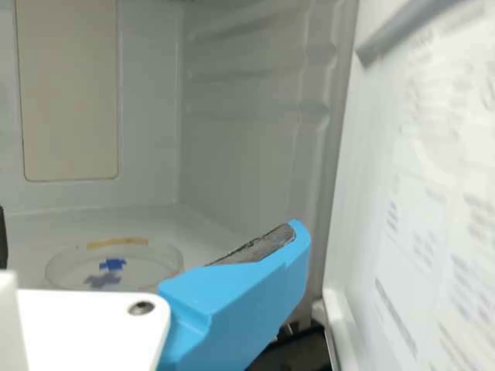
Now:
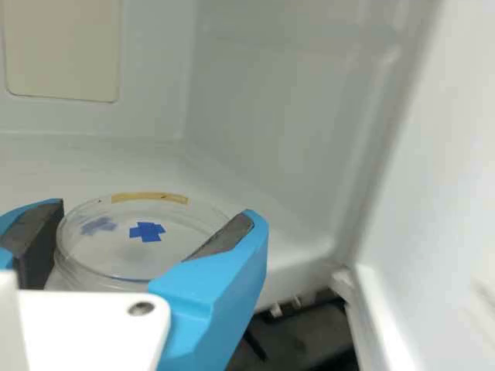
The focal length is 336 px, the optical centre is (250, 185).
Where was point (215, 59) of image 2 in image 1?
[198, 133]
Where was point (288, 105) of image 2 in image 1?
[258, 165]
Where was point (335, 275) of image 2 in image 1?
[314, 305]
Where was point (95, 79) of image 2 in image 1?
[99, 160]
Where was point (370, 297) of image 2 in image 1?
[332, 313]
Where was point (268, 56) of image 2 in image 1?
[239, 128]
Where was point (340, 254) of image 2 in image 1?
[315, 286]
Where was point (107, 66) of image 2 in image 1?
[108, 148]
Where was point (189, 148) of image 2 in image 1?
[182, 209]
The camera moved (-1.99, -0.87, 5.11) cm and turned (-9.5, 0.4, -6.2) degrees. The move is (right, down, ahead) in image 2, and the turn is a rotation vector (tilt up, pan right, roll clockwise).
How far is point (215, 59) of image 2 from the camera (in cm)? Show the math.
Match in image 1: (198, 133)
Lens distortion: small
Corrected for the turn = (198, 133) rotated by (9.5, -0.4, 6.2) degrees = (203, 68)
Parallax in x = 203 - 215 = -12 px
Pixels from centre = 203 - 250 = -47 px
Depth = (focal length × move right - pixels from centre × move ahead) / parallax = (336 × (-1.99) - (-47) × 5.11) / (-12) = (-668.64 - (-240.17)) / (-12) = -428.47 / (-12) = 35.7 cm
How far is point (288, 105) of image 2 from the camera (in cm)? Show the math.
Match in image 1: (258, 165)
Lens distortion: small
Corrected for the turn = (258, 165) rotated by (9.5, -0.4, 6.2) degrees = (261, 109)
Parallax in x = 261 - 288 = -27 px
Pixels from centre = 261 - 250 = 11 px
Depth = (focal length × move right - pixels from centre × move ahead) / parallax = (336 × (-1.99) - 11 × 5.11) / (-27) = (-668.64 - 56.21) / (-27) = -724.85 / (-27) = 26.8 cm
